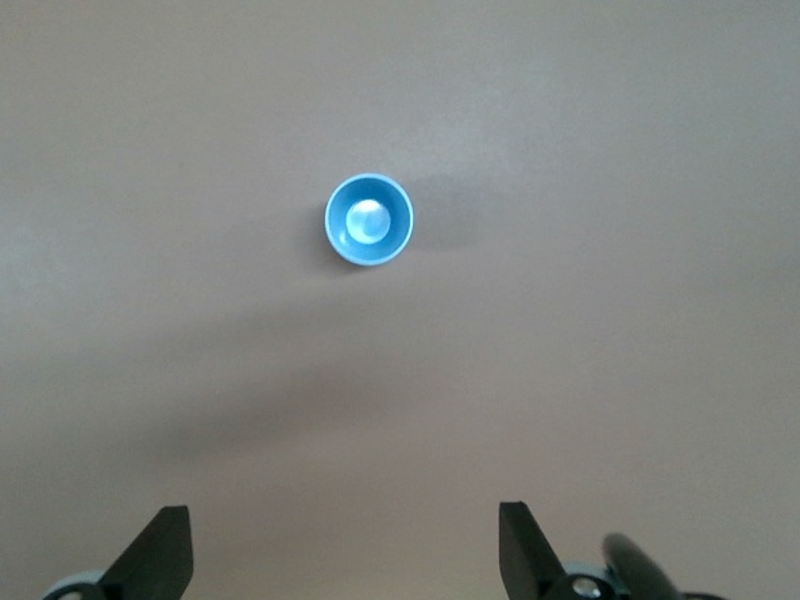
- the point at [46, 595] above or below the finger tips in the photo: Below.
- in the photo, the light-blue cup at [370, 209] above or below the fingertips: Above.
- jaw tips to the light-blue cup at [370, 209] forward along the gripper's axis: 0.406 metres.
